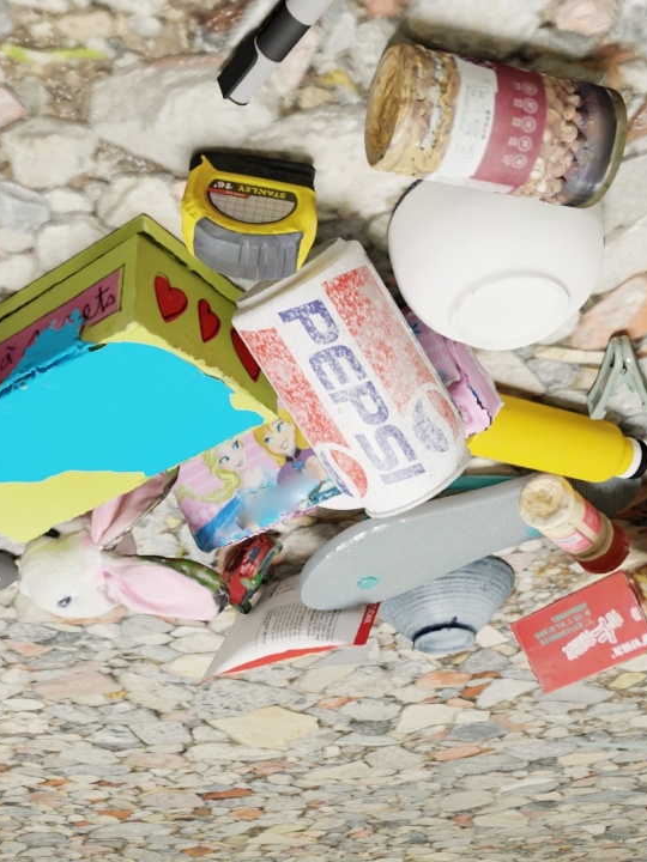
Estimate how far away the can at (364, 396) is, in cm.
58.5
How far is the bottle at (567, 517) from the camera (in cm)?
78.7
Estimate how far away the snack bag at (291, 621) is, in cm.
89.2
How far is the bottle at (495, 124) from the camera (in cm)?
49.4
